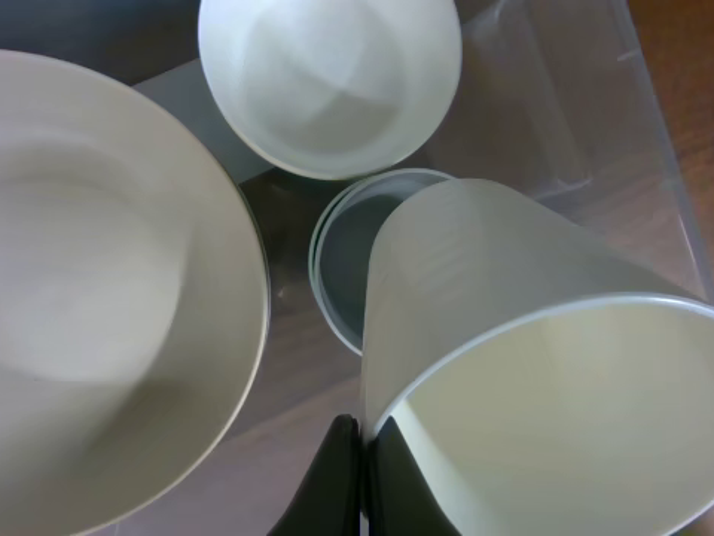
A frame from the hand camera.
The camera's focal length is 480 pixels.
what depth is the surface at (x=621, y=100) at Its depth is about 321 millimetres.
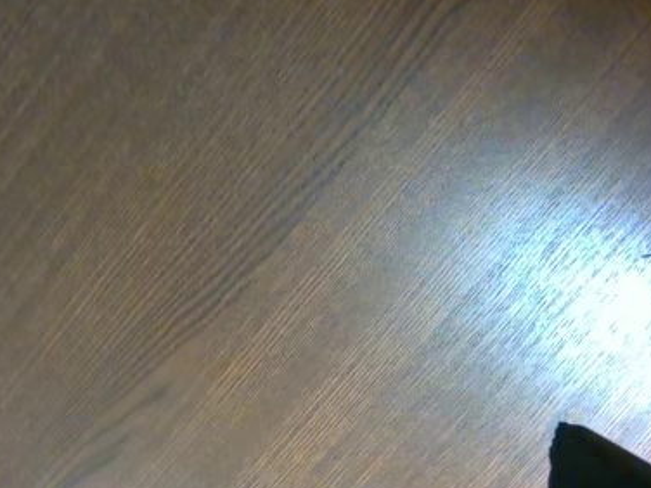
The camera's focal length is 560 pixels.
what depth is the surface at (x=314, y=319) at Its depth is about 308 millimetres.
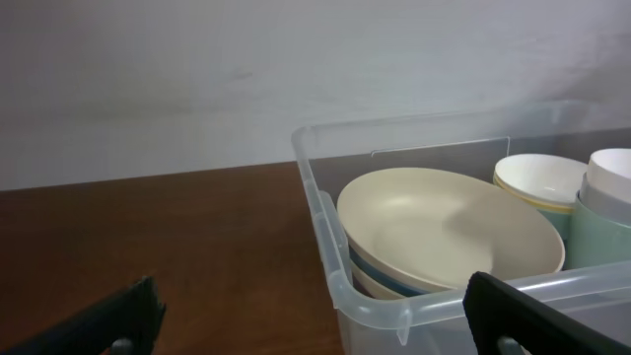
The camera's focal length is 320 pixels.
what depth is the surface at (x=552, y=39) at Its depth is about 584 millimetres.
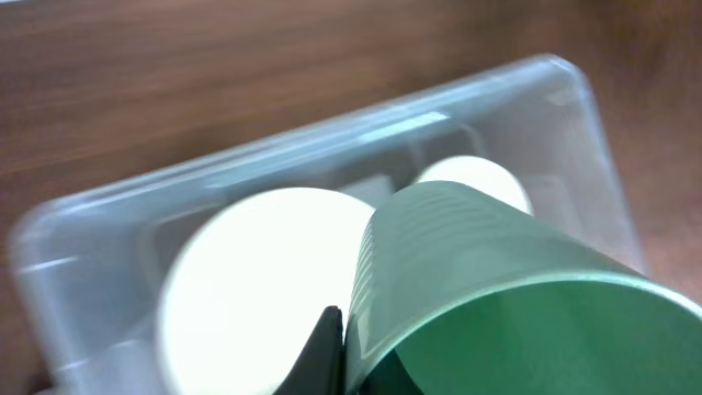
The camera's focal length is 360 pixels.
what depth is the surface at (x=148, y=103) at Its depth is about 332 millimetres.
